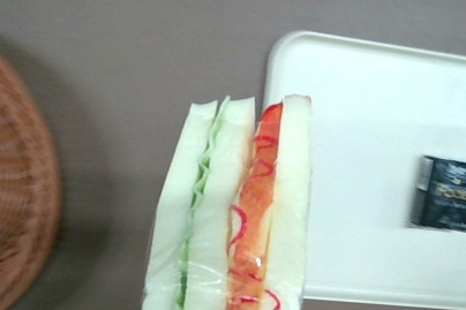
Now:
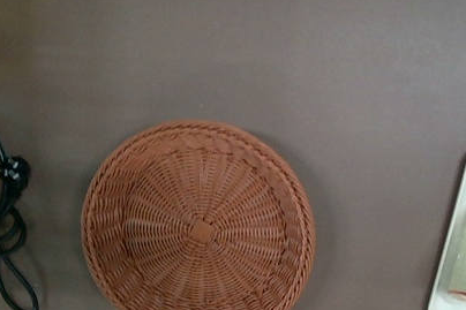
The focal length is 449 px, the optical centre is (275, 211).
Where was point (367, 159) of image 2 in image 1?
[138, 62]
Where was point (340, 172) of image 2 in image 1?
[103, 82]
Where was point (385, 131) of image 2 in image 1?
[158, 22]
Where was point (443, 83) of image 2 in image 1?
out of view
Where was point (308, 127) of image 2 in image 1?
[48, 18]
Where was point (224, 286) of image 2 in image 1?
out of view
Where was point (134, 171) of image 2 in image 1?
out of view
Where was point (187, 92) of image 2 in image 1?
out of view
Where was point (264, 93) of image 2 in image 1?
out of view
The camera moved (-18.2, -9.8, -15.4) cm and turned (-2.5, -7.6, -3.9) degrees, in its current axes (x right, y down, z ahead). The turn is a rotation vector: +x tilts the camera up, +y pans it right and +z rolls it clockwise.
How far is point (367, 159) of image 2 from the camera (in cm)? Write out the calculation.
Same point in image 1: (138, 62)
Lens distortion: small
Corrected for the turn = (138, 62) rotated by (2.5, 7.6, 3.9) degrees = (210, 38)
Shift in x = 210 − 367 = -157 px
Pixels from centre = 210 − 275 = -65 px
Depth = (focal length × move right − pixels from centre × move ahead) ÷ shift = (449 × (-18.2) − (-65) × (-15.4)) ÷ (-157) = (-8171.8 − 1001) ÷ (-157) = -9172.8 ÷ (-157) = 58.4 cm
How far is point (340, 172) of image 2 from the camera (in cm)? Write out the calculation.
Same point in image 1: (103, 82)
Lens distortion: small
Corrected for the turn = (103, 82) rotated by (2.5, 7.6, 3.9) degrees = (176, 57)
Shift in x = 176 − 340 = -164 px
Pixels from centre = 176 − 275 = -99 px
Depth = (focal length × move right − pixels from centre × move ahead) ÷ shift = (449 × (-18.2) − (-99) × (-15.4)) ÷ (-164) = (-8171.8 − 1524.6) ÷ (-164) = -9696.4 ÷ (-164) = 59.1 cm
